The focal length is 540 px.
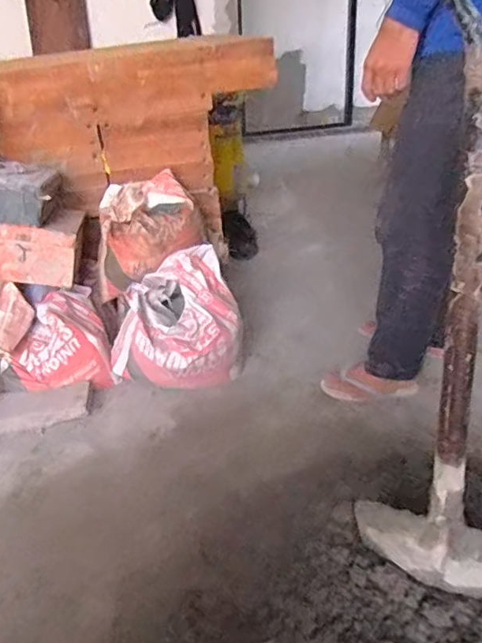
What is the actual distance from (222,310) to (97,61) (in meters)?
0.814

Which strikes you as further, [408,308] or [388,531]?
[408,308]

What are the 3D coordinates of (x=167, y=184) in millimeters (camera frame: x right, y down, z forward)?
(-218, -400, 1558)

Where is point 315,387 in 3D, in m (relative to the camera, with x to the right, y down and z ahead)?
(0.188, 0.171, 1.429)

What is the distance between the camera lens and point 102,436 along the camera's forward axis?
1319 mm

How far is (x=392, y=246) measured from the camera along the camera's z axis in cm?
124.2

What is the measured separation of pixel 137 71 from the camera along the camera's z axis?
5.075 feet

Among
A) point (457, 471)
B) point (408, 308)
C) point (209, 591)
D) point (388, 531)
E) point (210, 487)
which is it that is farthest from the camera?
point (408, 308)

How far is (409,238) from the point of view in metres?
1.224

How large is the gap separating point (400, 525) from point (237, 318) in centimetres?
67.4

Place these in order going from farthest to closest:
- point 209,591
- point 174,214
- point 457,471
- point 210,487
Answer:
point 174,214, point 210,487, point 209,591, point 457,471

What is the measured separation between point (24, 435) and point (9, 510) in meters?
0.209

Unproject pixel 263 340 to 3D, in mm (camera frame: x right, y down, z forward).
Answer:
(65, 58, 1696)

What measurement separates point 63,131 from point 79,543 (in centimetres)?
114.5

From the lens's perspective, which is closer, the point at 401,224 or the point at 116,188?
the point at 401,224

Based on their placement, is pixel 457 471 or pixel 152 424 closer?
pixel 457 471

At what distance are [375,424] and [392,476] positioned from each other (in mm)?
334

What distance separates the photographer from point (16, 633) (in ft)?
2.923

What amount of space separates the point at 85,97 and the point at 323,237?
1.187 m

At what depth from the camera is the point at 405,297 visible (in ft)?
4.197

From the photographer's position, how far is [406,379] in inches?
54.62

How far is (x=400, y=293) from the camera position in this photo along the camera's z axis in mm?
1277

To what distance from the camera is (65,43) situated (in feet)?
8.324
